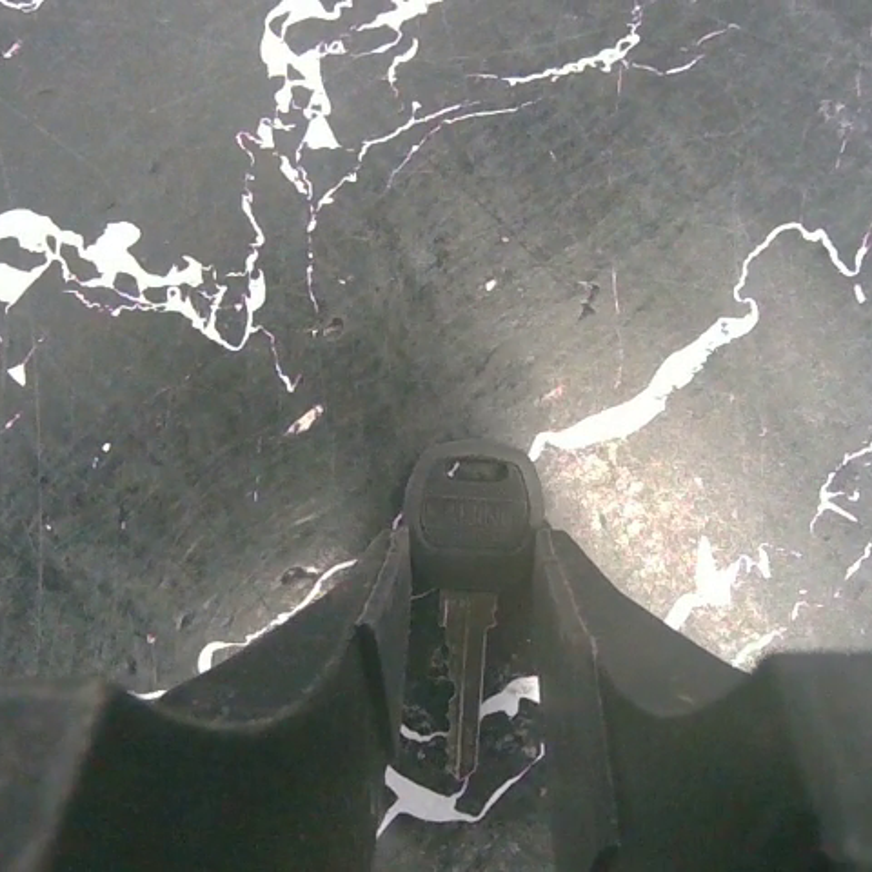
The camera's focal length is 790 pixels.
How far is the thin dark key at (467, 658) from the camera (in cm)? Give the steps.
Physical span ≈ 3.7 cm
Edges: (467, 593), (467, 774)
Span in pixels = 774 - 593 = 181 px
Distance = focal length * physical span / span in pixels = 790 * 3.7 / 181 = 16.1 cm
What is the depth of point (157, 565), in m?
0.153
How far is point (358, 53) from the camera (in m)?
0.153
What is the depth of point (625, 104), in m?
0.154
